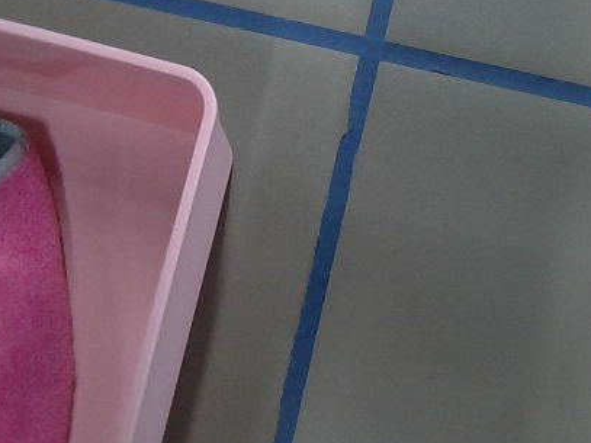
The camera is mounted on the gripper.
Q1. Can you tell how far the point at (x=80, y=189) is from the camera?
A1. 13.3 in.

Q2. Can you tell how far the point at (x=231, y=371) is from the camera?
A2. 13.1 in.

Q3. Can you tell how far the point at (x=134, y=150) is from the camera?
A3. 13.2 in.

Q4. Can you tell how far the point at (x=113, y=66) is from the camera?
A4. 9.6 in.

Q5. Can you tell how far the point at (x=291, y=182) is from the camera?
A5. 13.1 in.

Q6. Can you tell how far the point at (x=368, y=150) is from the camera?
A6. 13.0 in.

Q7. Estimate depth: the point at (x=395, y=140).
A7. 13.0 in.

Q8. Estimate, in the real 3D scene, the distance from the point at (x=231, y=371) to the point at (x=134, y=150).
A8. 4.6 in.

